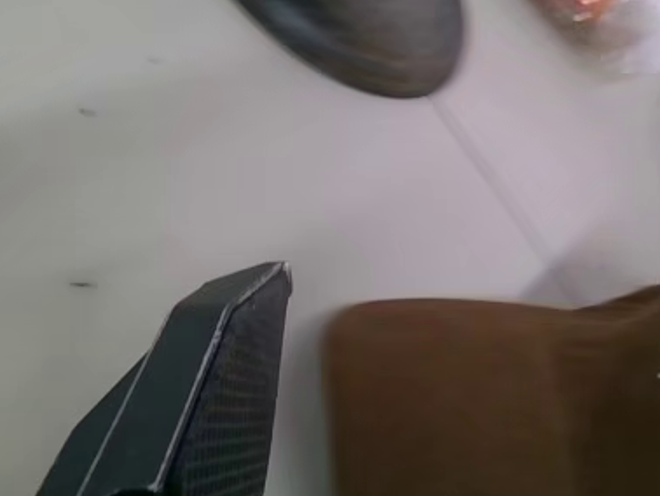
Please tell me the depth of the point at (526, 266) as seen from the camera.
27.0 centimetres

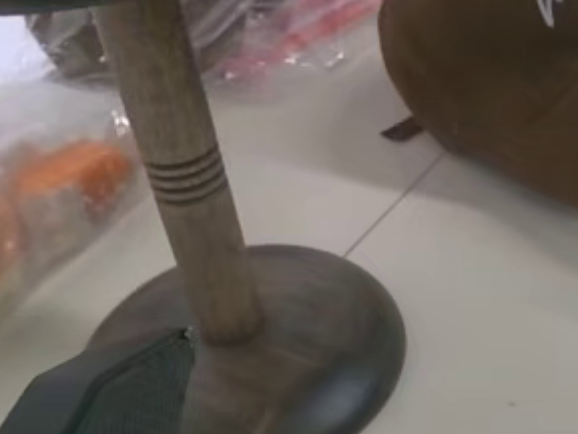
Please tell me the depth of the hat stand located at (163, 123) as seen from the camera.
30.0 centimetres

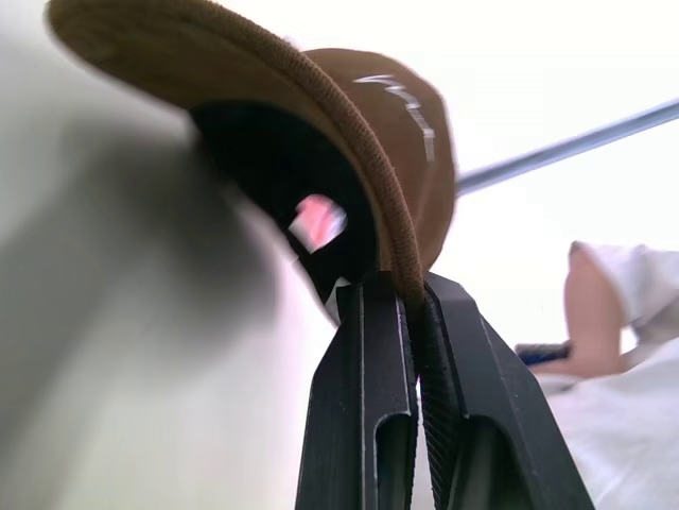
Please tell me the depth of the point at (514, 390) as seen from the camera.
6.1 centimetres

